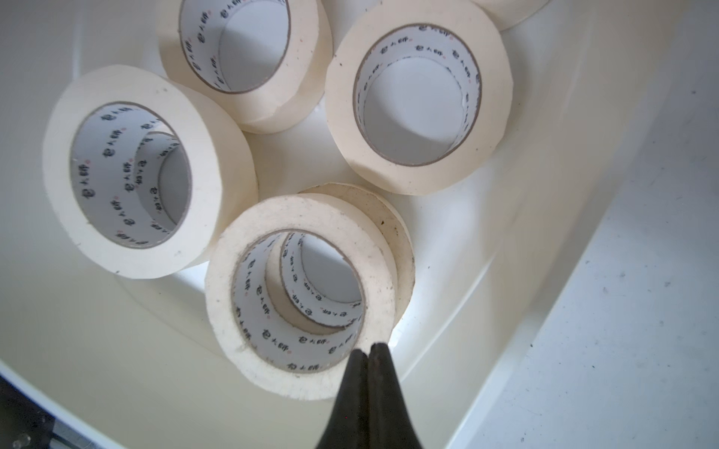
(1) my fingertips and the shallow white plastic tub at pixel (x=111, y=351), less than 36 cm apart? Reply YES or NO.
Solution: YES
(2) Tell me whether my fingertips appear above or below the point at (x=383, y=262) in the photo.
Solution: below
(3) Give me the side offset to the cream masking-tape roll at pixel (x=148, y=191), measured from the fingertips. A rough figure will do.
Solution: 18 cm to the left
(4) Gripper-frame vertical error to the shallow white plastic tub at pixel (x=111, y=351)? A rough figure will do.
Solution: 8 cm down
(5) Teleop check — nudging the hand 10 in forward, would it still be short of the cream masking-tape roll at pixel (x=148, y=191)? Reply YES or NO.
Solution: NO
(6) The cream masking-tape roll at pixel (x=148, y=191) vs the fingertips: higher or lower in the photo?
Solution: higher
